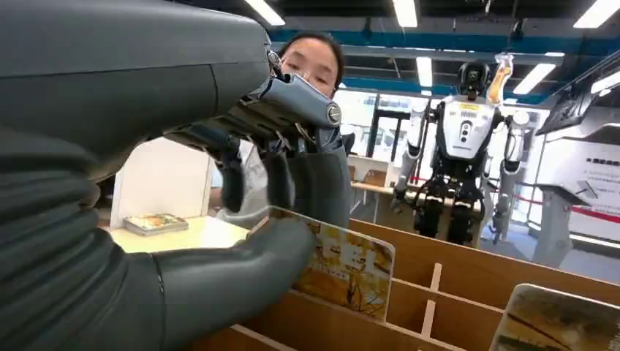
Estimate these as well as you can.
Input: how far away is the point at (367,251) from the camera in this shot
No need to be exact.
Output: It's about 0.11 metres away.
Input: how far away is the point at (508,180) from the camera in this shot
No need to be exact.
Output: It's about 1.75 metres away.
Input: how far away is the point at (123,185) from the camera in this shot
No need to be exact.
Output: It's about 0.50 metres away.
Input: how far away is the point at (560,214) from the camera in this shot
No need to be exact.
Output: It's about 2.69 metres away.
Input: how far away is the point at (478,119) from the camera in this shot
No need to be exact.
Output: It's about 1.73 metres away.
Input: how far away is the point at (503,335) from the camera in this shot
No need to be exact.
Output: It's about 0.10 metres away.
